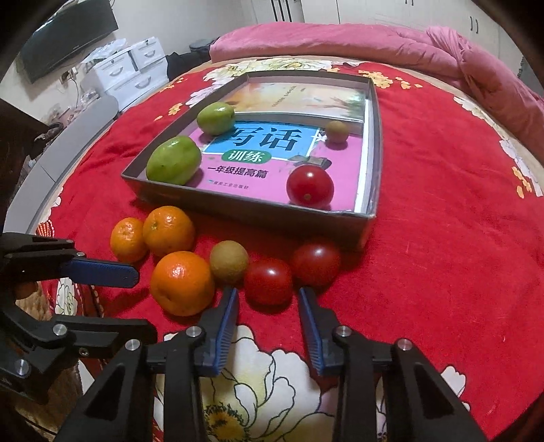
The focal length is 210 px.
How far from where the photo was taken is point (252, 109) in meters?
0.224

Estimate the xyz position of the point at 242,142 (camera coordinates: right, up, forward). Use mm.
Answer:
(-29, 100, 203)

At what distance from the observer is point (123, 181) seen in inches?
8.44

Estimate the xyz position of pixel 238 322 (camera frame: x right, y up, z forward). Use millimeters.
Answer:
(-18, -50, 116)

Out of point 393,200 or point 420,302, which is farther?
point 393,200

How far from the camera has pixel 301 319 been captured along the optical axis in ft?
0.352

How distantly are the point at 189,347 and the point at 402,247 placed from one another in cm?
13.2

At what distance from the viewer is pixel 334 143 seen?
18.2 cm

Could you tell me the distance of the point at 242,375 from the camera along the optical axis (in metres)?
0.098

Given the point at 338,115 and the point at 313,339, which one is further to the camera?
the point at 338,115

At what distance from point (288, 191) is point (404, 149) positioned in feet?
0.456

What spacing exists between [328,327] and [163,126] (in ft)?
1.142

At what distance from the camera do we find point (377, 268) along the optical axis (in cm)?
11.3

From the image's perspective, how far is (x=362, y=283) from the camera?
0.367 feet

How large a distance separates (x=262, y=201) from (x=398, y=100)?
0.954 ft

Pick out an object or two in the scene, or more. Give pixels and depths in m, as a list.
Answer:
- tray (238, 207): 0.128 m

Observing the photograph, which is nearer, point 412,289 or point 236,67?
point 412,289

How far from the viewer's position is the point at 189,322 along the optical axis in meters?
0.121
